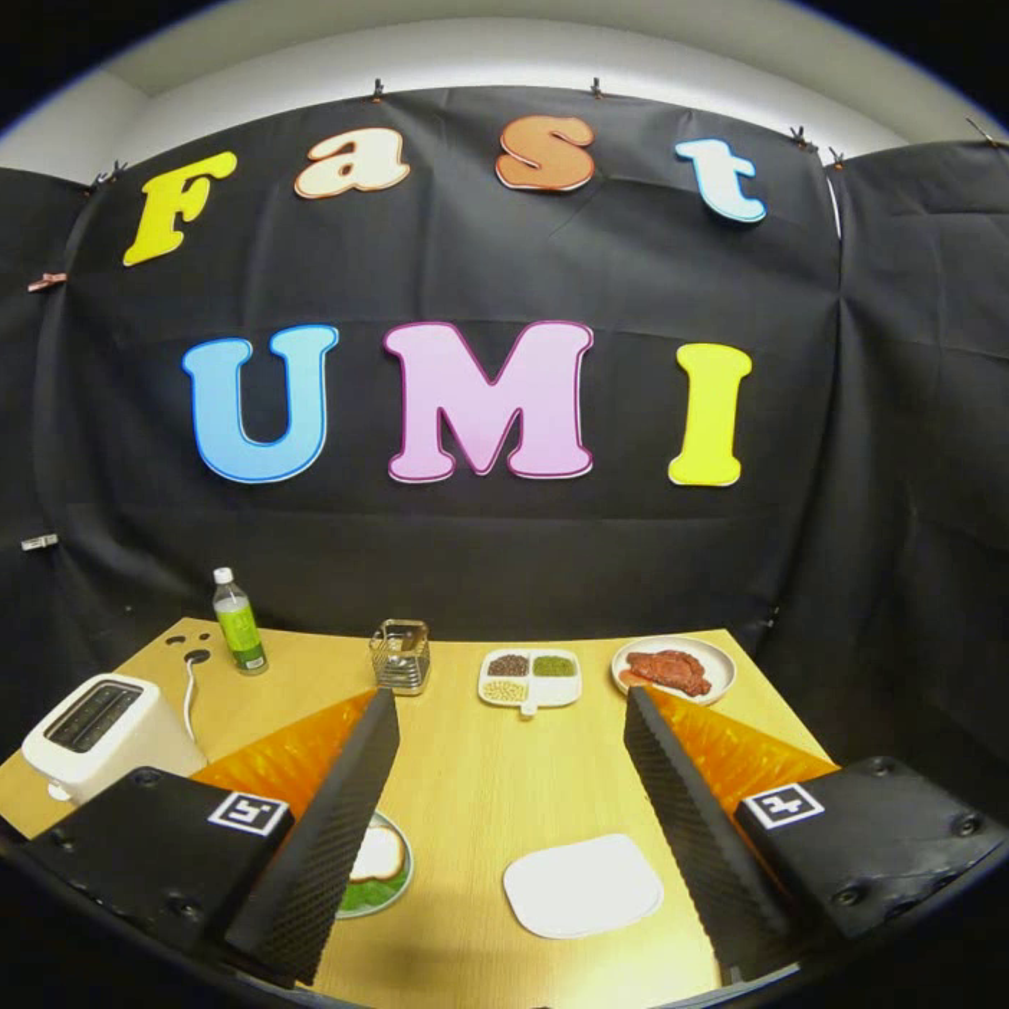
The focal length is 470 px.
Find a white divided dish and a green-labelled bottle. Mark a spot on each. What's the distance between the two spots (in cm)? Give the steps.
White divided dish: at (551, 690), depth ≈ 64.5 cm
Green-labelled bottle: at (232, 601), depth ≈ 64.4 cm
Gap across the image ≈ 52.3 cm
Depth gap = 64.5 − 64.4 = 0.1 cm
Straight-line distance = √(gap across the image² + depth gap²) = √(52.3² + 0.1²) = 52.3 cm
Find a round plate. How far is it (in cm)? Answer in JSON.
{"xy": [716, 666], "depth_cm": 68.5}
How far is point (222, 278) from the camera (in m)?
0.674
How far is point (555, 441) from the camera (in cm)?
80.5
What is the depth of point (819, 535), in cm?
92.0
